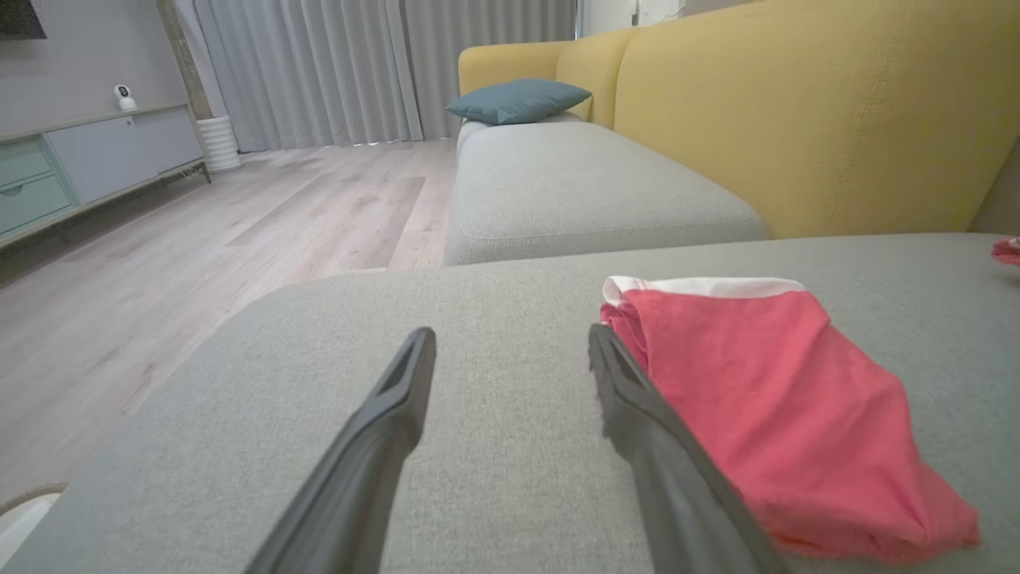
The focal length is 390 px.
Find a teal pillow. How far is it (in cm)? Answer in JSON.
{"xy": [526, 100], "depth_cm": 157.9}
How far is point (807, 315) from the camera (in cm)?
23.0
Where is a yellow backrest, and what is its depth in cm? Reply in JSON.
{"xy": [833, 104], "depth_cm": 55.8}
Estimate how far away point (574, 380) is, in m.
0.28
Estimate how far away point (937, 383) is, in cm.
24.9
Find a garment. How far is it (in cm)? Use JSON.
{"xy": [791, 407], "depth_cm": 19.0}
